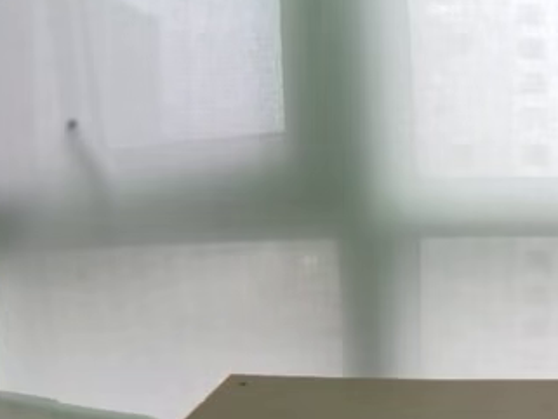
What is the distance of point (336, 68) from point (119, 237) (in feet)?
1.005

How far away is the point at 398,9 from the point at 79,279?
18.62 inches

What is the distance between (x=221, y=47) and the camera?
62.6cm

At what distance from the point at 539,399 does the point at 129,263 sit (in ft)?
1.516

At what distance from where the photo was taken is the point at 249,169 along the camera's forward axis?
2.073 feet

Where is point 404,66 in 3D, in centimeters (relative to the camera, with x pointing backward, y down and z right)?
(-58.3, -14.5, 12.2)

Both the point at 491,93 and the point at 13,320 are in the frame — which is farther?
the point at 13,320

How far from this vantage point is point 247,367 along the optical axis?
0.654m

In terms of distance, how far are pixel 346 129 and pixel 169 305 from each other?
27.7 cm

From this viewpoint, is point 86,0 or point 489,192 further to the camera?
point 86,0

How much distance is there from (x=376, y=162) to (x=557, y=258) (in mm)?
208

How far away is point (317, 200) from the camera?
2.027 feet

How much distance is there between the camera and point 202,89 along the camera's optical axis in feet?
2.085

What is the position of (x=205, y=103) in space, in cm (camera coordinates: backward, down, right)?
(-63.6, -11.4, -7.9)

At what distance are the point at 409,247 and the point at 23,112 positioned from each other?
1.608 feet

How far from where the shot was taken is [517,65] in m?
0.553

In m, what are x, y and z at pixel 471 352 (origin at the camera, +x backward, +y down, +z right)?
(-0.589, 0.147, 0.200)

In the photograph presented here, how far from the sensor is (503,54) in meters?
0.555

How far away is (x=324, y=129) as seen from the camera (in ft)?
1.996

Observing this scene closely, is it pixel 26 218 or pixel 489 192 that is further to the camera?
pixel 26 218

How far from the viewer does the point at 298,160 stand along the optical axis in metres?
0.618
